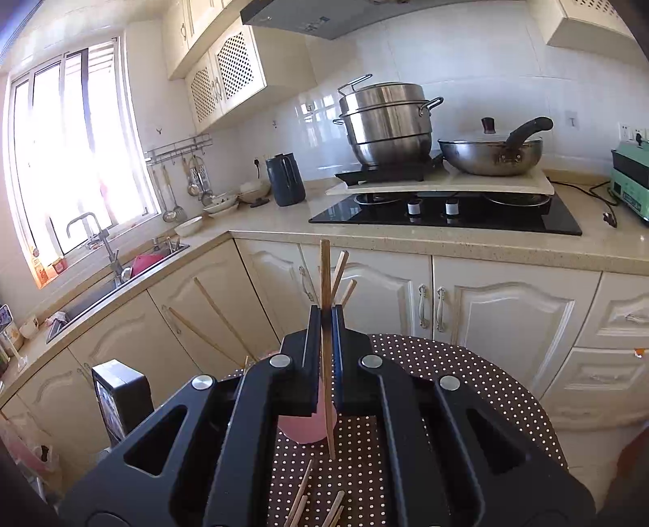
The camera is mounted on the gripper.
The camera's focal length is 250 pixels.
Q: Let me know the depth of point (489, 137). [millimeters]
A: about 470 millimeters
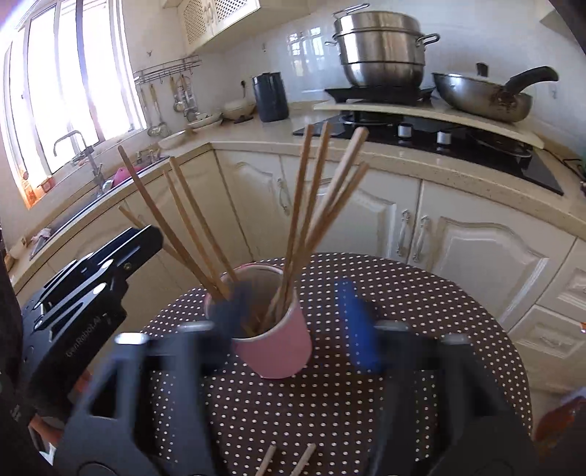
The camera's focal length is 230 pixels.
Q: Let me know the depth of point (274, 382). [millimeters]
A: about 209 millimeters
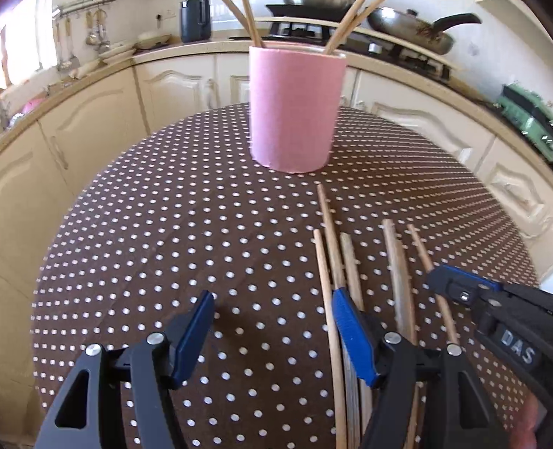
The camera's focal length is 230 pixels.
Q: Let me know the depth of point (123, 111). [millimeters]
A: about 668 millimeters
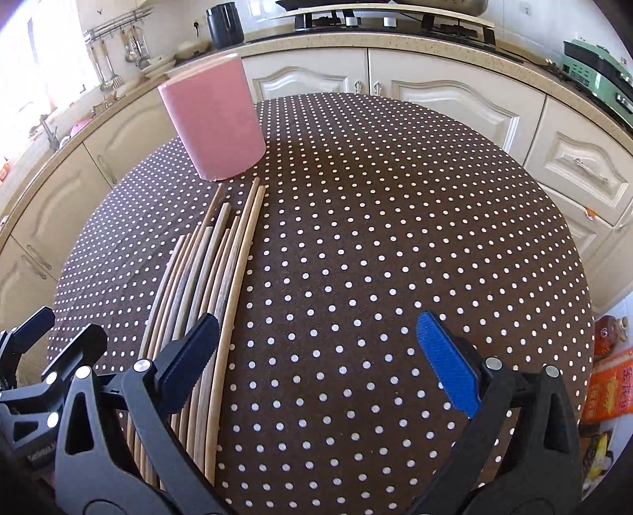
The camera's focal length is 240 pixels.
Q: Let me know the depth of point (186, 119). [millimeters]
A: about 179 millimeters
